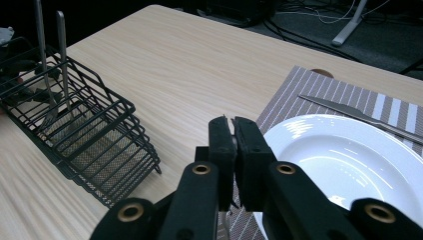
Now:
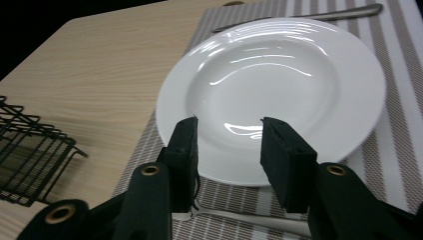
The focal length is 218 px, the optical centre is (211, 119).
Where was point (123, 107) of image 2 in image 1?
[200, 136]
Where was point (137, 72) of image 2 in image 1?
[217, 103]
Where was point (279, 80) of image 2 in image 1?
[357, 186]
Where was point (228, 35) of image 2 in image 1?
[324, 121]
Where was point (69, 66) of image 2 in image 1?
[148, 59]
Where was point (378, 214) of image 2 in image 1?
on the gripper
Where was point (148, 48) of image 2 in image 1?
[231, 80]
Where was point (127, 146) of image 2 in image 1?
hidden
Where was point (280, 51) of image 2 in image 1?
[366, 159]
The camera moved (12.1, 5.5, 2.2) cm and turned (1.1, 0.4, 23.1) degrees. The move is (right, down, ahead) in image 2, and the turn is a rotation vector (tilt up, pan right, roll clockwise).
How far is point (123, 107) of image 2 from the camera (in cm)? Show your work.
In image 1: (200, 136)
Lens distortion: small
With the camera's turn undone = (200, 136) rotated by (-1.1, -0.4, -23.1) degrees = (207, 143)
Disparity in x = 207 - 123 = 84 px
Pixels from centre = 207 - 211 = -4 px
Depth = (focal length · move right - pixels from centre · move ahead) / disparity = (218 · 12.1 - (-4) · 2.2) / 84 = (2637.8 - (-8.8)) / 84 = 2646.6 / 84 = 31.5 cm
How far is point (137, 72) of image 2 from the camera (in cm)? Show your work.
In image 1: (217, 103)
Lens distortion: small
With the camera's turn undone = (217, 103) rotated by (-1.1, -0.4, -23.1) degrees = (210, 106)
Disparity in x = 210 - 137 = 73 px
Pixels from centre = 210 - 211 = -1 px
Depth = (focal length · move right - pixels from centre · move ahead) / disparity = (218 · 12.1 - (-1) · 2.2) / 73 = (2637.8 - (-2.2)) / 73 = 2640 / 73 = 36.2 cm
